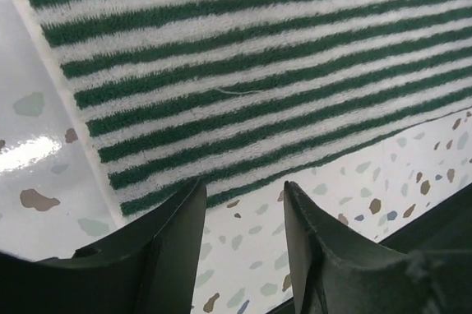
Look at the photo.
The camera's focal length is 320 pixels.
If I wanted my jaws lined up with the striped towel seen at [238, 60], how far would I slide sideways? 0.6cm to the left.
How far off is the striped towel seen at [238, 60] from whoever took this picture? About 20.6cm.
